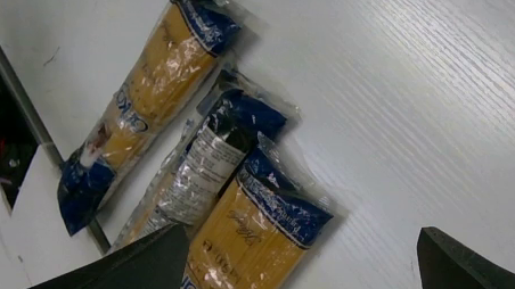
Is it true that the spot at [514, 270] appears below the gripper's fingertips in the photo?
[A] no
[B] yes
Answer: [B] yes
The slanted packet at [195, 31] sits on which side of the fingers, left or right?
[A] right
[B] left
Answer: [B] left
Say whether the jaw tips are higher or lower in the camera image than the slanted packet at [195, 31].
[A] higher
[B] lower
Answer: [B] lower
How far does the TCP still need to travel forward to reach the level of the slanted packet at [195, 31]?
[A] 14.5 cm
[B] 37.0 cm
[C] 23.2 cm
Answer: [C] 23.2 cm
